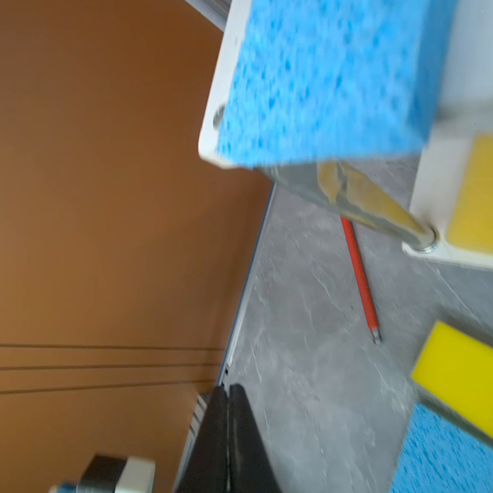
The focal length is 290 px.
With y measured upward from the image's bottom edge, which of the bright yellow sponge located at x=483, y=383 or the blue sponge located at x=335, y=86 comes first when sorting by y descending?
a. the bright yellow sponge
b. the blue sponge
b. the blue sponge
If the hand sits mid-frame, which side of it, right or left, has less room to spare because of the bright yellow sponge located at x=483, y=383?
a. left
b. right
b. right
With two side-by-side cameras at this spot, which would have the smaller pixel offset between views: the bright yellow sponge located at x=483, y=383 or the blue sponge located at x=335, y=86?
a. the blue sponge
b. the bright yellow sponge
b. the bright yellow sponge
